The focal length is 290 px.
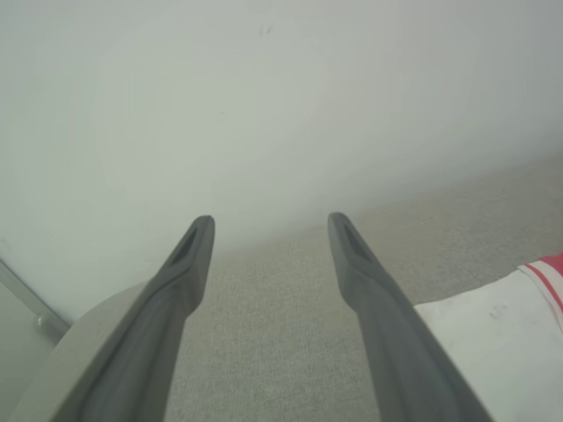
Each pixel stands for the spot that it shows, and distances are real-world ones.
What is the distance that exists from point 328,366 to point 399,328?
0.18 meters

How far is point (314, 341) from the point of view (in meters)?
0.24

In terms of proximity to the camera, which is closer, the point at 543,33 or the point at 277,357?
the point at 277,357

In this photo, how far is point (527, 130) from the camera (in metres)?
0.52

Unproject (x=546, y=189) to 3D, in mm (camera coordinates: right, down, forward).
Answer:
(300, -24, 308)

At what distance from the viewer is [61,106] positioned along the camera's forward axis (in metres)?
0.45

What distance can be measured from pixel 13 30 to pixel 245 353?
550 mm

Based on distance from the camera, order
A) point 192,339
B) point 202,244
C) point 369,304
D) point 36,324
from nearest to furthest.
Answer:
point 369,304, point 202,244, point 192,339, point 36,324

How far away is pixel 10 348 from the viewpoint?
0.55 metres

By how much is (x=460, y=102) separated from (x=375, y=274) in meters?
0.54

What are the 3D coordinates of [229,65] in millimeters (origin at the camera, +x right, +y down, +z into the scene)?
(-81, -227, 435)

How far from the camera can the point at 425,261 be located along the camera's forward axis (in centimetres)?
27.4

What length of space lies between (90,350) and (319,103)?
0.47 meters

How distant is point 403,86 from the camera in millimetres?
465

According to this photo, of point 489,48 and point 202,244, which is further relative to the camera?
point 489,48

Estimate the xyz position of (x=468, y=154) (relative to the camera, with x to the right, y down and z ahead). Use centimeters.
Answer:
(35.6, -10.8, 53.1)

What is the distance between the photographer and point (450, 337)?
207 millimetres

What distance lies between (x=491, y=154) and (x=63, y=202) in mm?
819

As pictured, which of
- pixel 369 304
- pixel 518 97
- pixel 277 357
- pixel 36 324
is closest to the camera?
pixel 369 304

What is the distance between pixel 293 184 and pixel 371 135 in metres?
0.17

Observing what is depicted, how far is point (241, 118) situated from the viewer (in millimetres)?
474

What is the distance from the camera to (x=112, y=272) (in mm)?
612

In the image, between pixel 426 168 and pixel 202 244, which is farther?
pixel 426 168
